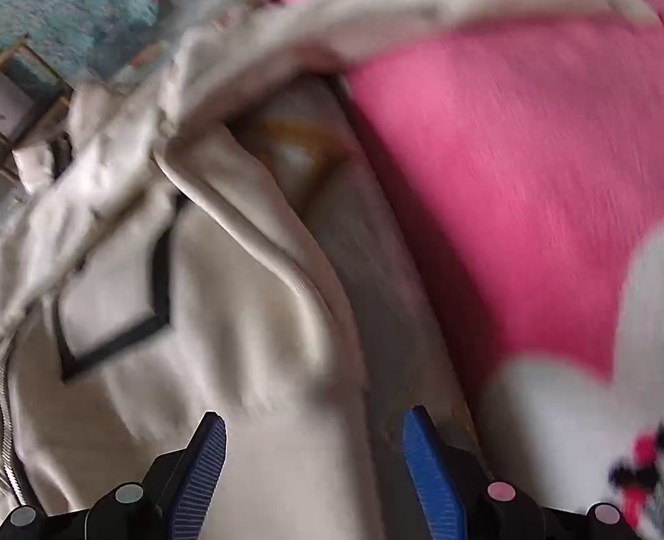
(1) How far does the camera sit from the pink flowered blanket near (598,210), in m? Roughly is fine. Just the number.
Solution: 0.12
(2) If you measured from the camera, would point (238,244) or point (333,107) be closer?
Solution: point (238,244)
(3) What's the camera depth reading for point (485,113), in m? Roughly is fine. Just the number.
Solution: 0.17
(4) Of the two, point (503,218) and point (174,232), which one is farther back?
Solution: point (174,232)
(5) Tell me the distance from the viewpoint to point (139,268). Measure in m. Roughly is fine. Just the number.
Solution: 0.22
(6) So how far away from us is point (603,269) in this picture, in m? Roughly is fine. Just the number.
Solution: 0.11
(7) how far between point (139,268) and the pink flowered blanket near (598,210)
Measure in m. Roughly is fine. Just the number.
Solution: 0.24
